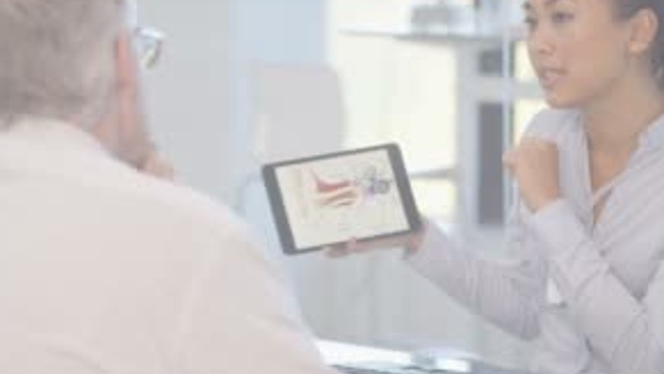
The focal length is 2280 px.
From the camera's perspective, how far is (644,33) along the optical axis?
320 cm

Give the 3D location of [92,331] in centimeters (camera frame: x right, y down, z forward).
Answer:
(-22, 13, 210)

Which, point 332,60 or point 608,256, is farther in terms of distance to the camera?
point 332,60

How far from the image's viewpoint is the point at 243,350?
2.08 m

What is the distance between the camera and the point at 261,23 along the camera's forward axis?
5.91m

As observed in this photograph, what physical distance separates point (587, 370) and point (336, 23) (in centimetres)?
272

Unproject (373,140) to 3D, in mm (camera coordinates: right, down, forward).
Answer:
(103, -117, 5722)

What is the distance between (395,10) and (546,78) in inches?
97.9

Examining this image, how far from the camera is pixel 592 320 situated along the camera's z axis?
9.84 ft

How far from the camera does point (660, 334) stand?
2.97 m

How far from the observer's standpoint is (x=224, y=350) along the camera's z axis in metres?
2.08

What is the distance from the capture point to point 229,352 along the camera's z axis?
2.08 meters

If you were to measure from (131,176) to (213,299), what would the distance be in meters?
0.15

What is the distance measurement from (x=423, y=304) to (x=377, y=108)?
0.51 metres

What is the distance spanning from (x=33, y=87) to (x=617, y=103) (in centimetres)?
125

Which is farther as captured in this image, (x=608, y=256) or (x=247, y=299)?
(x=608, y=256)

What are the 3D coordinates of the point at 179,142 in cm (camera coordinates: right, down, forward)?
(-40, -12, 596)

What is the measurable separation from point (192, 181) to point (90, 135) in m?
3.77

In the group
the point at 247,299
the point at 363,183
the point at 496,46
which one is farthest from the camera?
the point at 496,46

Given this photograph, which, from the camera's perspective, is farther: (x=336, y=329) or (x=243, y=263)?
(x=336, y=329)

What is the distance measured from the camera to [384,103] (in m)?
5.72

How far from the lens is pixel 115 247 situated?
2095mm

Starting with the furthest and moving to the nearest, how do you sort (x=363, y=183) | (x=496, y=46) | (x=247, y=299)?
(x=496, y=46), (x=363, y=183), (x=247, y=299)
